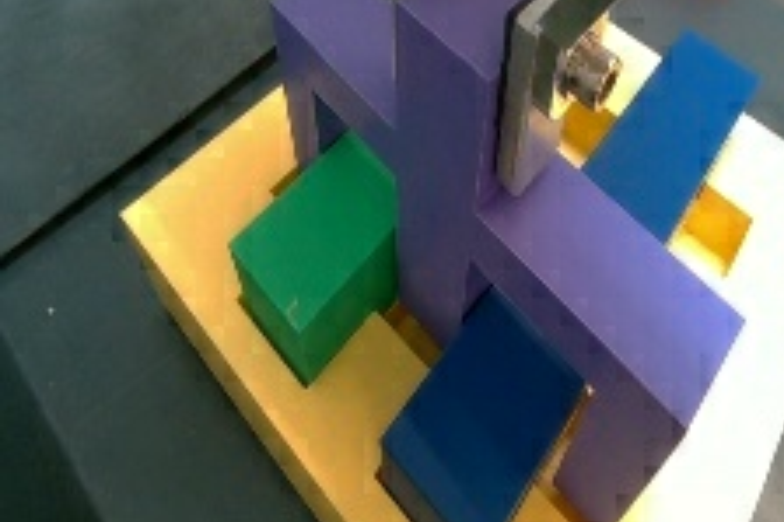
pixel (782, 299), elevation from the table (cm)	5.3
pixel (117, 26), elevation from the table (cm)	4.4
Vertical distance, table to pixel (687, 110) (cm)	8.0
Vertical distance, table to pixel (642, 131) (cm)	8.0
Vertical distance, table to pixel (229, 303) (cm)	5.3
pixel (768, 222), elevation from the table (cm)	5.3
